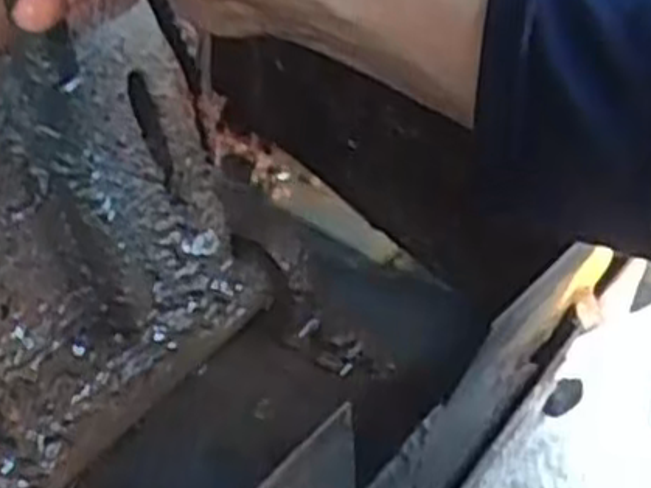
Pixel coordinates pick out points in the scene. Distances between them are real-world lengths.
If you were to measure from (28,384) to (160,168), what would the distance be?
0.395 ft

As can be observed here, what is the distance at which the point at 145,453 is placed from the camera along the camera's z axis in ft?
1.757

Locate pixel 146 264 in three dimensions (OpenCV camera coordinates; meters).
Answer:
(-0.087, 0.010, 0.511)

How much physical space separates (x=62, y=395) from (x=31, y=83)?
0.495 feet

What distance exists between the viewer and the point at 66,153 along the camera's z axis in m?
0.435

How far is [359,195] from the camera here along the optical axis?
654 millimetres

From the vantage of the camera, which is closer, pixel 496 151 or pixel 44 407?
pixel 496 151

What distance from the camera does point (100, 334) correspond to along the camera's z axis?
19.41 inches

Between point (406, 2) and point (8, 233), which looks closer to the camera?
point (406, 2)

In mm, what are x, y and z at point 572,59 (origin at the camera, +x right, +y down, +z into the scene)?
(68, -51, 300)

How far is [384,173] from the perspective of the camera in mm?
624

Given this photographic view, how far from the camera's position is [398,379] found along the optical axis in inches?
22.46

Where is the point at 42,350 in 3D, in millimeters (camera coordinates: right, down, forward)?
(-127, 48, 469)

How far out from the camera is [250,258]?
22.78 inches

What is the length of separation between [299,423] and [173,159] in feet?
0.521

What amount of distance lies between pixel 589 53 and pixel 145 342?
29.1cm

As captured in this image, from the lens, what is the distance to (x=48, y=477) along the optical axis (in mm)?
476

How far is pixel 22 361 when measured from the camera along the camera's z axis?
461mm

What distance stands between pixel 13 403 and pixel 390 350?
0.208 meters

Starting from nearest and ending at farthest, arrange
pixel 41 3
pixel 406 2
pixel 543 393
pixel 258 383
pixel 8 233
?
pixel 406 2 < pixel 41 3 < pixel 8 233 < pixel 543 393 < pixel 258 383

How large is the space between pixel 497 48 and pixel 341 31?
47 mm

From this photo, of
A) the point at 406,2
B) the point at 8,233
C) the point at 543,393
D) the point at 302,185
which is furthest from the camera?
the point at 302,185

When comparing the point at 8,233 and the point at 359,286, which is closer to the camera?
the point at 8,233
